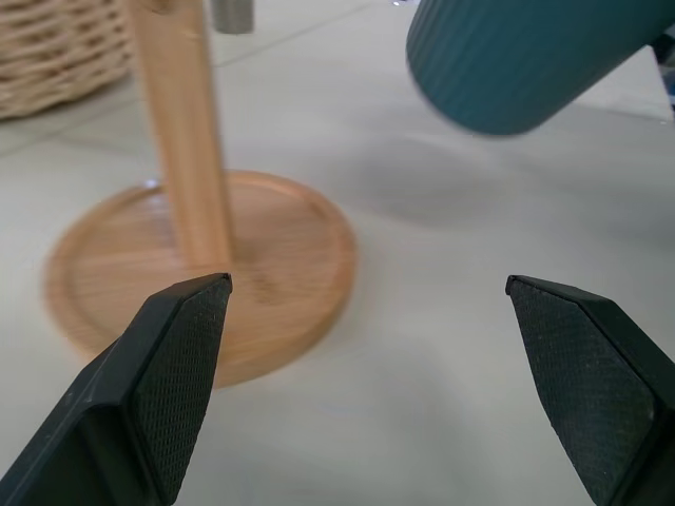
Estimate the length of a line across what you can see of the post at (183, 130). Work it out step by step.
Physical span ~ 2.1 cm
Edges: (155, 136), (218, 125)
Apparent span = sqrt((218 - 155)**2 + (136 - 125)**2) = 64 px
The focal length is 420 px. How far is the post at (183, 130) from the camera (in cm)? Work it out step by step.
Distance = focal length * physical span / apparent span = 420 * 2.1 / 64 = 13.8 cm
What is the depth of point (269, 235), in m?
0.200
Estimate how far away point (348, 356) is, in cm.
16.3
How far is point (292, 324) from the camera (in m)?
0.163
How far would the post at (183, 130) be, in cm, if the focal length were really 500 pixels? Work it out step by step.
Distance = focal length * physical span / apparent span = 500 * 2.1 / 64 = 16.4 cm
